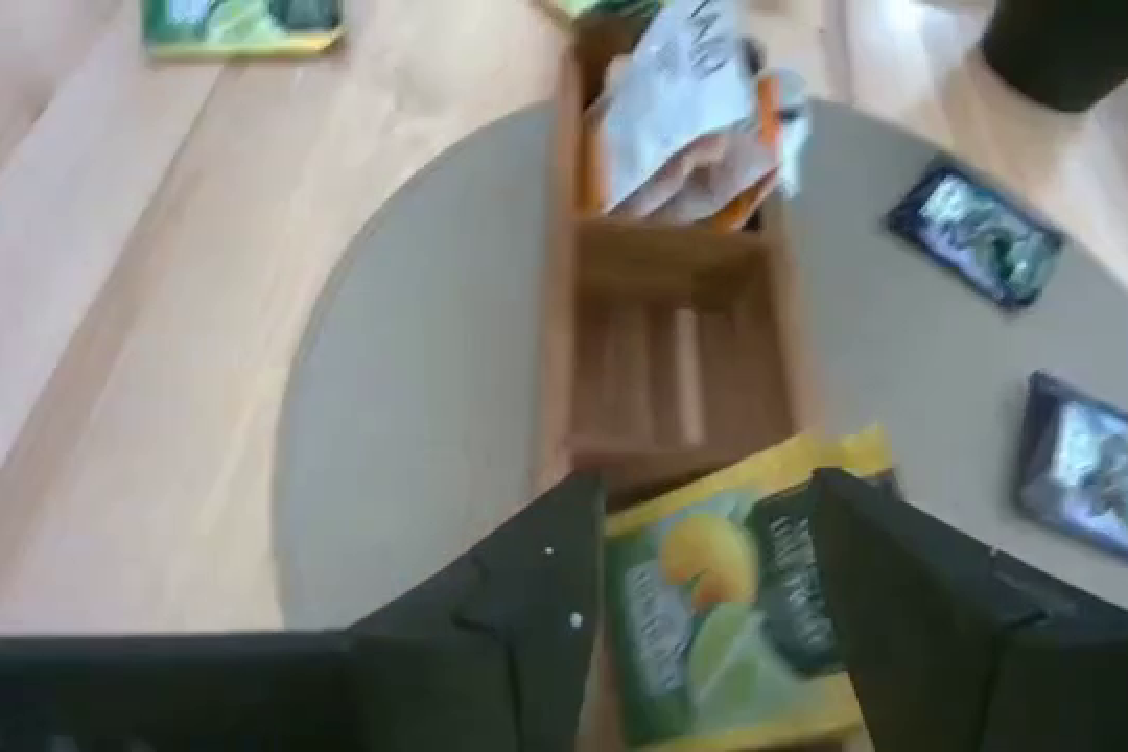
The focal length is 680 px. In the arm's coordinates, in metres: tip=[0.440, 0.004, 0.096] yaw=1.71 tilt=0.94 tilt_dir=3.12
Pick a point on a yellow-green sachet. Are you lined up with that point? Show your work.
Yellow-green sachet: pixel (719, 606)
Where the gripper would land if lowered straight down: (623, 615)
Error right in the picture ≈ 0.021 m
Error up in the picture ≈ -0.001 m
Picture right, in the arm's axes = (cos(yaw), sin(yaw)) = (cos(1.71), sin(1.71)) = (-0.139, 0.990)
Picture up, in the arm's axes = (-sin(yaw), cos(yaw)) = (-0.990, -0.139)
Move = error right * picture right + error up * picture up = 0.021 * (-0.139, 0.990) + (-0.001) * (-0.990, -0.139) = (-0.002, 0.021) m
Target = tip + move = (0.440, 0.004) + (-0.002, 0.021) = (0.438, 0.025) m
Distance to move = sqrt((-0.002)^2 + 0.021^2) = 0.021 m
Lined up (within 0.02 m)? 0.021 >= 0.02, so no
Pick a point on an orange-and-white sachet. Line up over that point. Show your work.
Orange-and-white sachet: pixel (679, 126)
Where the gripper would land if lowered straight down: (623, 615)
Error right in the picture ≈ 0.003 m
Error up in the picture ≈ 0.128 m
Picture right, in the arm's axes = (cos(yaw), sin(yaw)) = (cos(1.71), sin(1.71)) = (-0.139, 0.990)
Picture up, in the arm's axes = (-sin(yaw), cos(yaw)) = (-0.990, -0.139)
Move = error right * picture right + error up * picture up = 0.003 * (-0.139, 0.990) + 0.128 * (-0.990, -0.139) = (-0.127, -0.015) m
Target = tip + move = (0.440, 0.004) + (-0.127, -0.015) = (0.313, -0.011) m
Distance to move = sqrt((-0.127)^2 + (-0.015)^2) = 0.128 m
Lined up before moving (within 0.02 m)? 0.128 >= 0.02, so no
